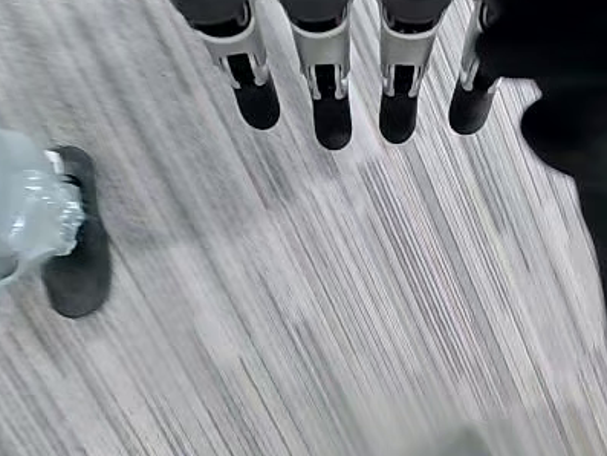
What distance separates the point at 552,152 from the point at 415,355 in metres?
0.587

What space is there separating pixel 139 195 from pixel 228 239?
109mm

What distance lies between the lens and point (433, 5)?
0.117 metres

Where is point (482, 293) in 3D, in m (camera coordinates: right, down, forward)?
(0.237, 0.086, 0.618)

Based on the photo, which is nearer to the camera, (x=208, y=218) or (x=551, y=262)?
(x=208, y=218)

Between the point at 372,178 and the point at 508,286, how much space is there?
0.777 ft

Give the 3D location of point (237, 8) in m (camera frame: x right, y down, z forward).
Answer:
(-0.015, -0.050, 0.109)

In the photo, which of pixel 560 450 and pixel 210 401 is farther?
pixel 560 450

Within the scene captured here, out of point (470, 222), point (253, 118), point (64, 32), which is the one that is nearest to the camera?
point (253, 118)

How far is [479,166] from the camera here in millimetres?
607

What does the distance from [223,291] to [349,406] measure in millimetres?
211

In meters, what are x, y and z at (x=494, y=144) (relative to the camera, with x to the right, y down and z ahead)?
(0.253, -0.110, 0.608)

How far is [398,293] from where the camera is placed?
0.604 metres

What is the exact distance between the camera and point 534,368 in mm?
634

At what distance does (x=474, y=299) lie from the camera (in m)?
0.617

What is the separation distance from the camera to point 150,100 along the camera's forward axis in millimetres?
554

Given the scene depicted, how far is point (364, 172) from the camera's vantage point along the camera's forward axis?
58.9 centimetres

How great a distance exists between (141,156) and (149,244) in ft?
0.324

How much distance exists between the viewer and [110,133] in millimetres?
552

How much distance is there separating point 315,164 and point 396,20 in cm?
44.8

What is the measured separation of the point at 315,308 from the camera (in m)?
0.591

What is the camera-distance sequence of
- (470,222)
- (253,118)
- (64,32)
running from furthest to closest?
(470,222) > (64,32) > (253,118)
